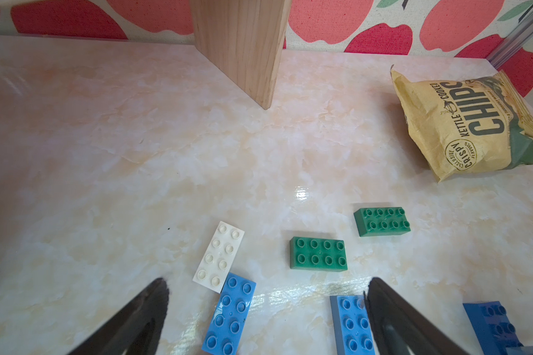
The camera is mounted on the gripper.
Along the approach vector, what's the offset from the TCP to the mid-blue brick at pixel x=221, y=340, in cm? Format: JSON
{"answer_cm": 4.3}
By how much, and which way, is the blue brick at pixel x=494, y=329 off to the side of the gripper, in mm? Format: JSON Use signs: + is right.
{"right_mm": 243}
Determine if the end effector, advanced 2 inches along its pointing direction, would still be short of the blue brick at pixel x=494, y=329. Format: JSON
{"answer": true}
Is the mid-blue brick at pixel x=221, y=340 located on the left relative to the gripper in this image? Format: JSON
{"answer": true}
